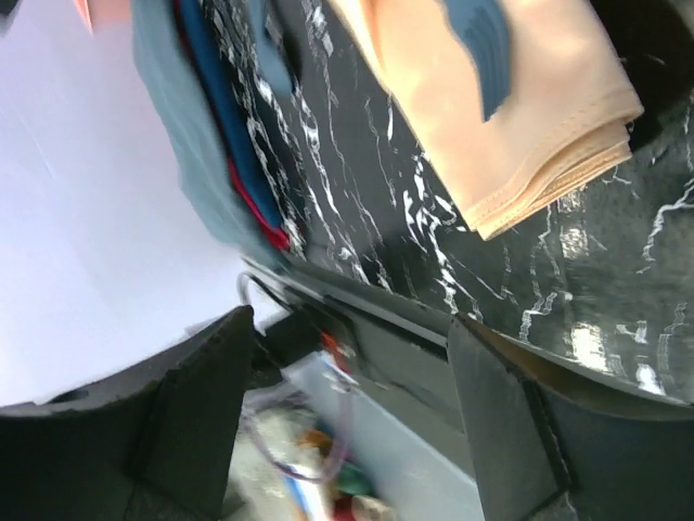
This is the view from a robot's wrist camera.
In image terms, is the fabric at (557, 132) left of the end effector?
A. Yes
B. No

B

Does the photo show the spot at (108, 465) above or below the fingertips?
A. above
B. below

B

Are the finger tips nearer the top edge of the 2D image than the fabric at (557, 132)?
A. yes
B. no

B

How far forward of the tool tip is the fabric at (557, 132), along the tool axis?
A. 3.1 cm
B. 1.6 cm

A

